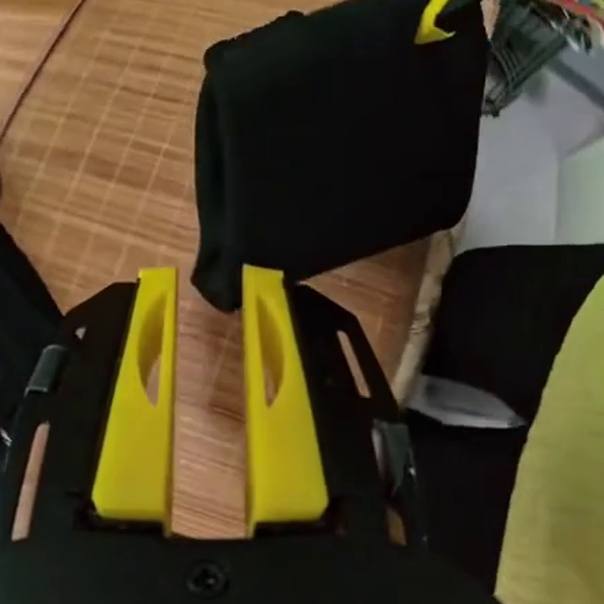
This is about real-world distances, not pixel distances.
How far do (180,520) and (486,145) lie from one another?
1.45 metres

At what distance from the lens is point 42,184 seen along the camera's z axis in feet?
1.58

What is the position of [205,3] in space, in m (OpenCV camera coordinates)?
(-0.143, -0.531, 0.547)

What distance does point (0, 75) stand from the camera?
0.46 meters

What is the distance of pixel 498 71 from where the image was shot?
3.800 ft

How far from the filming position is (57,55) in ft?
1.60

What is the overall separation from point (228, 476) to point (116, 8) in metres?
0.81

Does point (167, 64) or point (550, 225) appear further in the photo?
point (550, 225)

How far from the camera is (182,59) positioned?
0.53 meters

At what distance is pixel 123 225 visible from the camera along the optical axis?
50.6 cm

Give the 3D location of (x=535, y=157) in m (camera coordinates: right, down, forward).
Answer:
(0.935, -0.528, 1.331)

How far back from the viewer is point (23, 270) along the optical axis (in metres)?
0.46

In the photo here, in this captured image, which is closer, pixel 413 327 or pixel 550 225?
pixel 413 327

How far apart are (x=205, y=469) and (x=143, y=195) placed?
0.41 metres

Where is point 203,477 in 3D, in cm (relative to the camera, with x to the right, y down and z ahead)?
(-13.0, 25.4, 51.1)

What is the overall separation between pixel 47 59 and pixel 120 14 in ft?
0.52

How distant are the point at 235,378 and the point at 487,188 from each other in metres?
1.18

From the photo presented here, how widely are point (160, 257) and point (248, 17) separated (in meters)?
0.45

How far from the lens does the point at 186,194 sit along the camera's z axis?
52.6 centimetres

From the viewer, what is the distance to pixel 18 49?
470 millimetres
